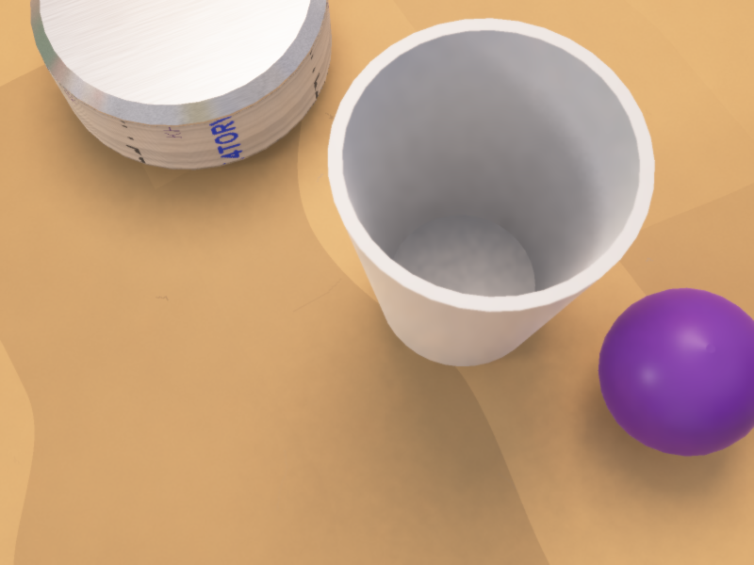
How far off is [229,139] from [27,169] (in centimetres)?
6.6

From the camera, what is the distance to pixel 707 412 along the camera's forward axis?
0.224 m

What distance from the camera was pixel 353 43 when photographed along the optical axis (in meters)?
0.303

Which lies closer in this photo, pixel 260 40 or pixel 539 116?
pixel 539 116

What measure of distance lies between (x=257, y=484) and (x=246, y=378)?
0.030 metres

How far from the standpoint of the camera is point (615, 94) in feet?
0.667

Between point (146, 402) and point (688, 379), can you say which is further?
point (146, 402)

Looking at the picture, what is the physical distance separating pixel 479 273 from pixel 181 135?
9.2cm

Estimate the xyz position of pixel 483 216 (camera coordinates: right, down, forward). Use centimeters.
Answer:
(3.1, -1.9, 27.7)

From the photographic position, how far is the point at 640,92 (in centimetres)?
29.7

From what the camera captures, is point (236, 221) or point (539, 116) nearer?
point (539, 116)

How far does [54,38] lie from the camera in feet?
0.865

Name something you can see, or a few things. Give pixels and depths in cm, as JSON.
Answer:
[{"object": "ball", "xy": [680, 372], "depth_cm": 22.4}]

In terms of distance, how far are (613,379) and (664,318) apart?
0.020 m

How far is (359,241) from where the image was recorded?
0.631 ft

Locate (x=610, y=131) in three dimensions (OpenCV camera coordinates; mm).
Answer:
(52, -33, 210)

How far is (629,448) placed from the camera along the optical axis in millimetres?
259

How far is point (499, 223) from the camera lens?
0.276 meters
